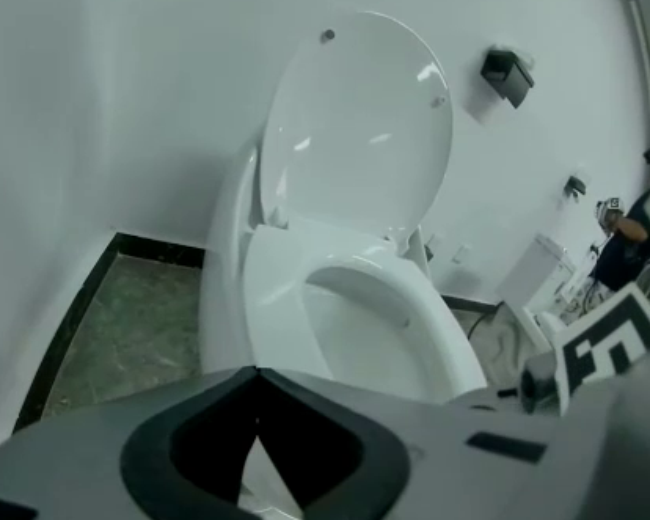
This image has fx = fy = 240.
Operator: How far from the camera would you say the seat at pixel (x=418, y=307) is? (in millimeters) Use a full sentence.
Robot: The depth of the seat at pixel (x=418, y=307) is 406 mm.
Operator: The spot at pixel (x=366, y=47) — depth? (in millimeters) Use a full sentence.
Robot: Looking through the camera, the spot at pixel (x=366, y=47) is about 320 mm away.
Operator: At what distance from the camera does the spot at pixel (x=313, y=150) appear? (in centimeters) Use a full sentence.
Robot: The spot at pixel (x=313, y=150) appears at a camera distance of 36.7 cm.
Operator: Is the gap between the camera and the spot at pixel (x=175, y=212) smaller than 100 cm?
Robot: yes
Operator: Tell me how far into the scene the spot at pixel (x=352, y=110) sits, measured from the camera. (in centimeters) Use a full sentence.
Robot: From the viewpoint of this photo, the spot at pixel (x=352, y=110) is 36.6 cm away.
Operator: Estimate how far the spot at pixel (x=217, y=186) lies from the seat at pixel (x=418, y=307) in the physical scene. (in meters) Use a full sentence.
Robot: The distance separating the seat at pixel (x=418, y=307) and the spot at pixel (x=217, y=186) is roughly 0.601 m.
